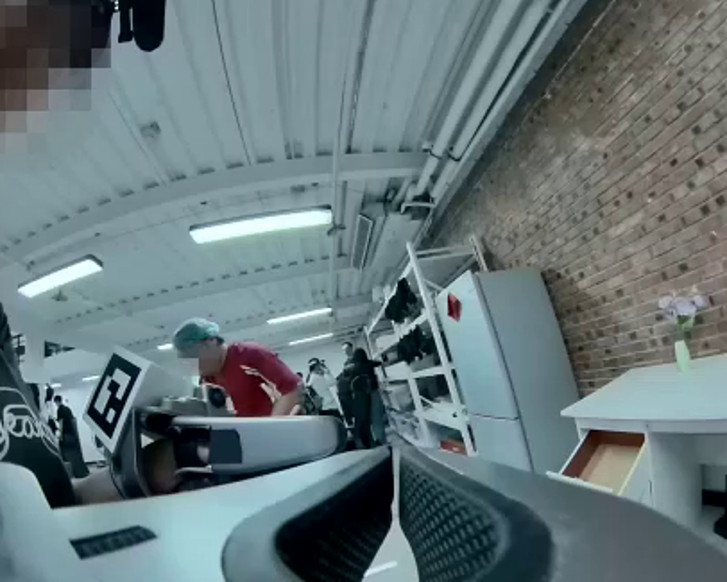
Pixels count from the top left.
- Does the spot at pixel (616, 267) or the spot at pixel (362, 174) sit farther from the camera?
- Probably the spot at pixel (362, 174).
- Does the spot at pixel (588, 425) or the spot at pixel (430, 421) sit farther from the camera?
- Probably the spot at pixel (430, 421).
